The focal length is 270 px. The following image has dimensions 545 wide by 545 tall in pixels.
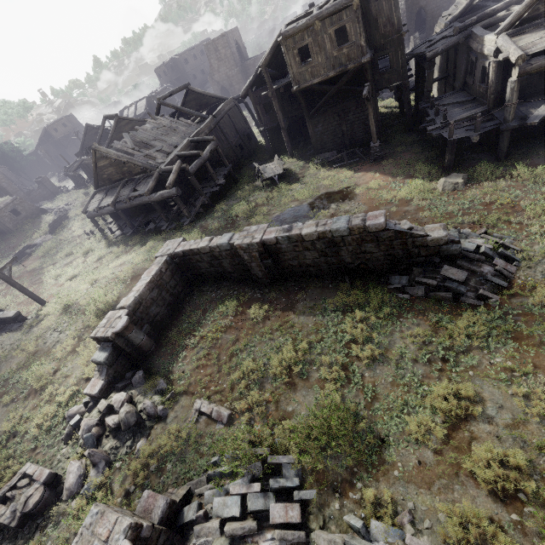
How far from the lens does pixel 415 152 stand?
18.2 meters

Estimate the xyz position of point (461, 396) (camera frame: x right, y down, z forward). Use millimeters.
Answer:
(4639, 3034, 6672)

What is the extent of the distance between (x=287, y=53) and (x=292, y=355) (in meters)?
18.9

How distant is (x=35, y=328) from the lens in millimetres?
15219

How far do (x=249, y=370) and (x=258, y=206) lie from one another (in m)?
13.1

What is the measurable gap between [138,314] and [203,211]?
11215mm

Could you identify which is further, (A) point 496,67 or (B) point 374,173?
(B) point 374,173

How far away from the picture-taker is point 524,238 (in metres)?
9.96

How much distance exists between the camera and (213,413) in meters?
8.51

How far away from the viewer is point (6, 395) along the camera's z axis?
40.7 feet

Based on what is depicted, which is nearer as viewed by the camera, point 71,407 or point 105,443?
point 105,443

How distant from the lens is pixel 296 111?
24062 mm

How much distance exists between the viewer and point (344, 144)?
74.6 feet

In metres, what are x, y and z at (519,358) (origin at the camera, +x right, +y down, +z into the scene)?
(6.26, 2.17, 6.90)

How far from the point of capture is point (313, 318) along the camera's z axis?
10.4 meters

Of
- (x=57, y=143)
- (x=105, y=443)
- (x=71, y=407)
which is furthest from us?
(x=57, y=143)

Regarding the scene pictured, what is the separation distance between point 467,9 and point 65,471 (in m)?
33.4

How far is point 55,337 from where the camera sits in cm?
1430

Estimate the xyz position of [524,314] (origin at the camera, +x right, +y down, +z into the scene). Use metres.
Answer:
(7.17, 1.20, 7.74)

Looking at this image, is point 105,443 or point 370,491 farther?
point 105,443

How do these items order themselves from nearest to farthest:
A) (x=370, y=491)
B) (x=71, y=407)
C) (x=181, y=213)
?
(x=370, y=491) → (x=71, y=407) → (x=181, y=213)

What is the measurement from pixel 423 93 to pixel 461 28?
4359mm

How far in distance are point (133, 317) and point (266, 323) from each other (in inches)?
219
